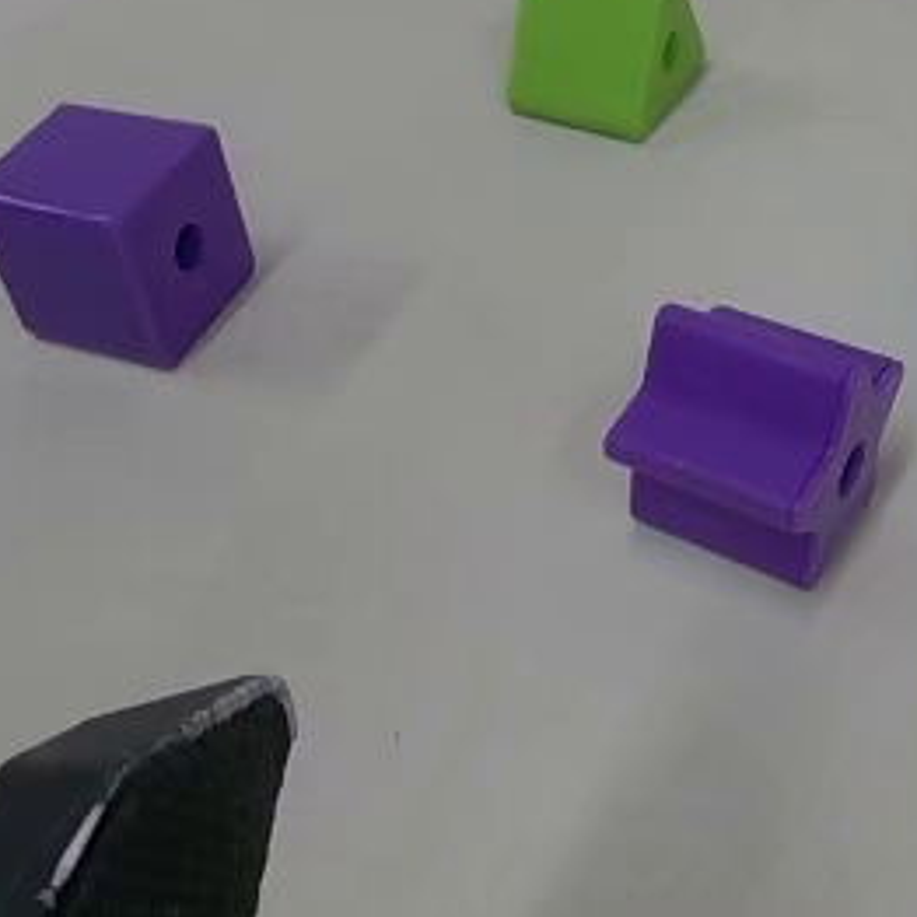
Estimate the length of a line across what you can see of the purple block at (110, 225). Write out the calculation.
Real size: about 3.6 cm
Edge pixels: (90, 348), (129, 117)
Apparent size = sqrt((129 - 90)^2 + (348 - 117)^2) = 234 px
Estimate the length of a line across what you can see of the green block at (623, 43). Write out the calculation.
Real size: about 3.9 cm
Edge pixels: (515, 26), (705, 56)
Apparent size = sqrt((705 - 515)^2 + (56 - 26)^2) = 192 px
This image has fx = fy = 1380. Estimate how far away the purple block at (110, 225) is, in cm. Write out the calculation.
Distance from the camera = focal length * real size / apparent size = 1380 * 3.6 / 234 = 21.2 cm
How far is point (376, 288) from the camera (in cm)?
23.3
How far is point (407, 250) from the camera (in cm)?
24.0
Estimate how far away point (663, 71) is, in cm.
25.8
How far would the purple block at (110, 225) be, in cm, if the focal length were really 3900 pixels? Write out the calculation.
Distance from the camera = focal length * real size / apparent size = 3900 * 3.6 / 234 = 60.0 cm
